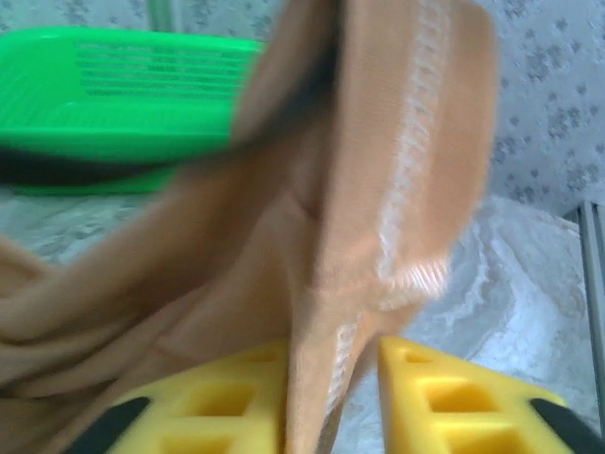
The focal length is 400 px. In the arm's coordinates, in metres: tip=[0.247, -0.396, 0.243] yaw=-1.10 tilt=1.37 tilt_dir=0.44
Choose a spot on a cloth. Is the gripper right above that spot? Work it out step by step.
Cloth: pixel (313, 240)
Spot straight below the gripper: (338, 359)
Offset right in the picture ≈ -0.010 m
Offset up in the picture ≈ -0.007 m (measured parallel to the ground, though from here the point appears above the landing spot)
Picture right, in the arm's axes = (cos(yaw), sin(yaw)) = (cos(-1.10), sin(-1.10)) = (0.454, -0.891)
Picture up, in the arm's axes = (-sin(yaw), cos(yaw)) = (0.891, 0.454)
Move = offset right × picture right + offset up × picture up = -0.010 × (0.454, -0.891) + (-0.007) × (0.891, 0.454) = (-0.011, 0.006) m
New position = tip + move = (0.247, -0.396) + (-0.011, 0.006) = (0.236, -0.390) m
Distance to move = √((-0.011)² + 0.006²) = 0.013 m
Lined up (within 0.02 m)? 0.013 < 0.02, so yes
